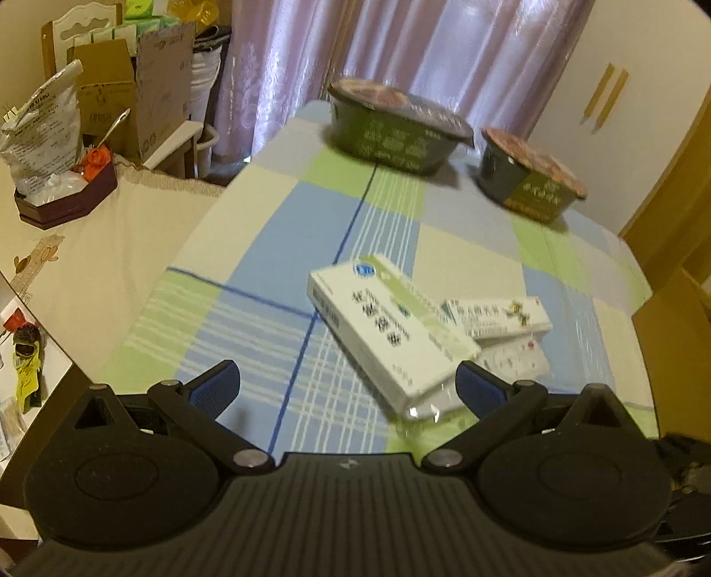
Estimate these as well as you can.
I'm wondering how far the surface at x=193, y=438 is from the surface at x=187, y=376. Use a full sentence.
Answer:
A string stretched from the surface at x=187, y=376 to the surface at x=193, y=438 would measure 15 cm.
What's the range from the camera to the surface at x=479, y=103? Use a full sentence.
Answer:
As far as I can tell, the surface at x=479, y=103 is 118 cm from the camera.
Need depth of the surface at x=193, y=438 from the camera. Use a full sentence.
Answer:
Relative to the camera, the surface at x=193, y=438 sits at a depth of 7 cm.
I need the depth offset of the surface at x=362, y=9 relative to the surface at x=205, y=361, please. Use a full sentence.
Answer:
With the surface at x=205, y=361 set to zero depth, the surface at x=362, y=9 sits at 74 cm.
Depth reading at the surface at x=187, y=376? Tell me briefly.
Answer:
The surface at x=187, y=376 sits 19 cm from the camera.
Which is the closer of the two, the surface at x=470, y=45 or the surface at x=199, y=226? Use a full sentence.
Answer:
Looking at the surface at x=470, y=45 and the surface at x=199, y=226, what sits nearer the lens is the surface at x=199, y=226.
